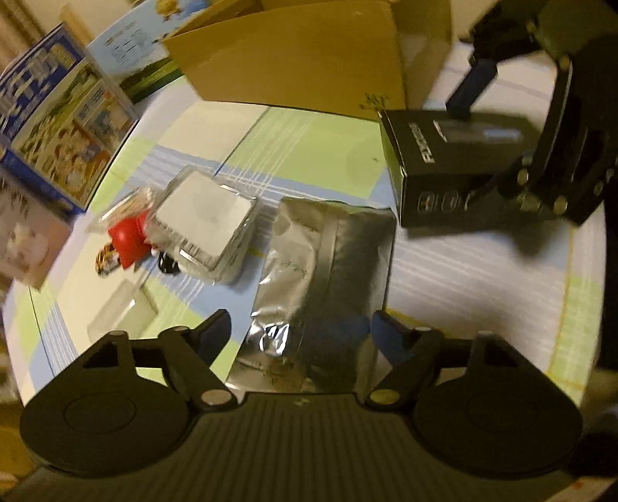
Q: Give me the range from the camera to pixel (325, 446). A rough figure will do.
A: 0.05 m, roughly.
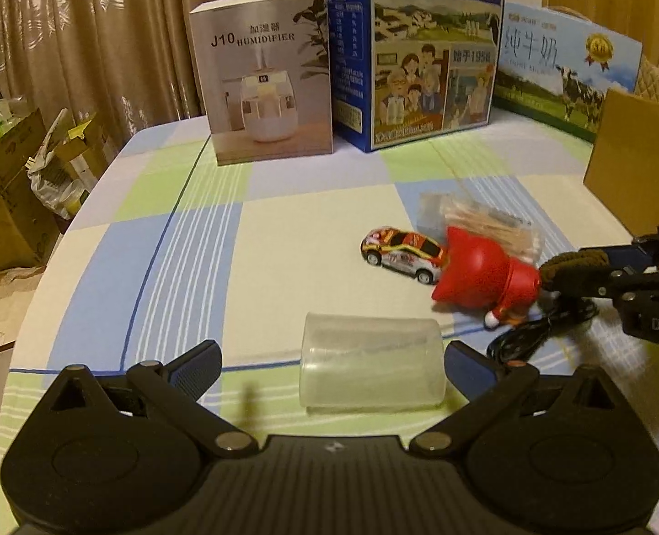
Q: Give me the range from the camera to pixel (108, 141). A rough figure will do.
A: 0.79 m, roughly.
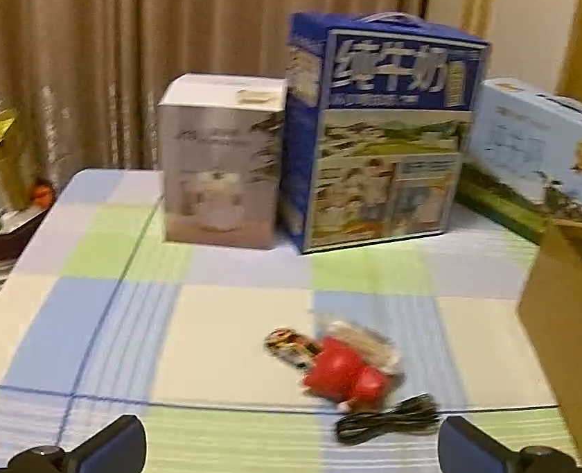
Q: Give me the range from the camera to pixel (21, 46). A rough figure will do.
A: 1.44 m, roughly.
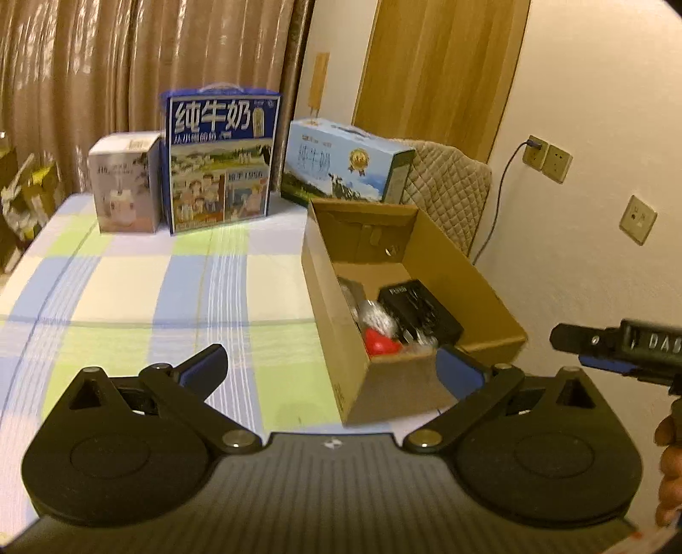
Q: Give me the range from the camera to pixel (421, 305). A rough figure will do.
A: 0.47 m, roughly.
